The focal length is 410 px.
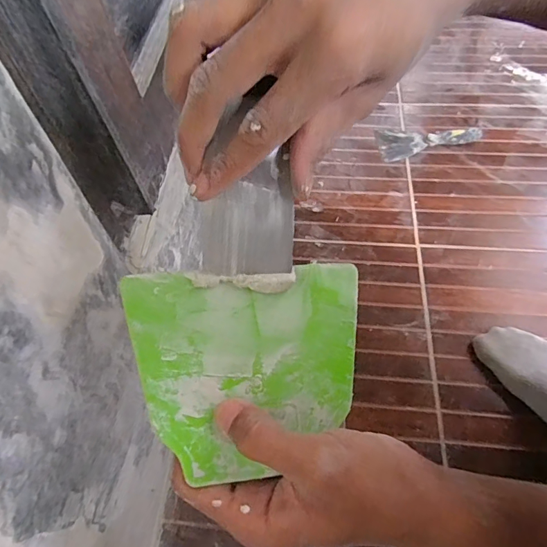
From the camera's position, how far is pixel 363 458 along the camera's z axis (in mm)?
182

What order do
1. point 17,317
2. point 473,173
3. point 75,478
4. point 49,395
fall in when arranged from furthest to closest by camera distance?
point 473,173
point 75,478
point 49,395
point 17,317

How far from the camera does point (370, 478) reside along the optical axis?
178 millimetres

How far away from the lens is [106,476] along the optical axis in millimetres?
353

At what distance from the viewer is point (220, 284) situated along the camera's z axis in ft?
0.709

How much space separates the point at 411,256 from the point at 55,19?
597 mm

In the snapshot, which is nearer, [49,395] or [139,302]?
[139,302]

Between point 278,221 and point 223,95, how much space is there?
0.219 feet

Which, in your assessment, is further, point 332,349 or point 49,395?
point 49,395

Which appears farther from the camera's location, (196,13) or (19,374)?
(19,374)

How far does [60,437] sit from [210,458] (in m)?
0.147

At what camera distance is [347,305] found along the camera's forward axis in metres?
0.225

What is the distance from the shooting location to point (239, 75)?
17.0 centimetres

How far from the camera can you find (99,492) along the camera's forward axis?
1.117 feet

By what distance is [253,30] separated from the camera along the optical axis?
6.39 inches

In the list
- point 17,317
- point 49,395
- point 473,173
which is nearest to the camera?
point 17,317

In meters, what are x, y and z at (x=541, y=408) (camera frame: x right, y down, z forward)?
(0.349, 0.176, 0.536)

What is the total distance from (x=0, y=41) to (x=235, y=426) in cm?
24.6

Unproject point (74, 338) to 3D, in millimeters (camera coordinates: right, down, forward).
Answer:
(-143, 47, 296)

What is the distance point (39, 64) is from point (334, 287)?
0.232 meters

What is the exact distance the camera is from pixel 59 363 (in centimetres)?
28.0

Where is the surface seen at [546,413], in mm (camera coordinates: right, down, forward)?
(353, 180, 533)

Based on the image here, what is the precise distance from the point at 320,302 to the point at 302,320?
14 mm
